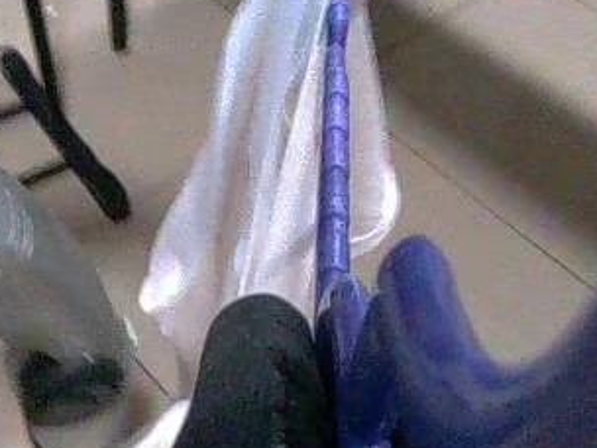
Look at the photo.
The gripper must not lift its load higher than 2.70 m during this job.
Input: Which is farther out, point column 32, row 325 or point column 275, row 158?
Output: Point column 32, row 325
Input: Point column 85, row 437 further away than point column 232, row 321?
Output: Yes
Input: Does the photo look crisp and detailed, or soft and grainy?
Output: The photo looks soft and grainy, with little fine detail.
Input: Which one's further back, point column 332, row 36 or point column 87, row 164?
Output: Point column 87, row 164
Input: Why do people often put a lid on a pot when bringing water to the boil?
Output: A lid traps heat and steam, so the water boils sooner.
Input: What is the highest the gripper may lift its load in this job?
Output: The gripper may lift its load no higher than 2.70 m.
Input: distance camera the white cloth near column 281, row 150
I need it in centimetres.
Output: ~14.9 cm
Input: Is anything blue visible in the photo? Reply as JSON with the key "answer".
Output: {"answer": "yes"}
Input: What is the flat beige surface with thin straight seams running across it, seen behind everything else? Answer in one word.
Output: Floor
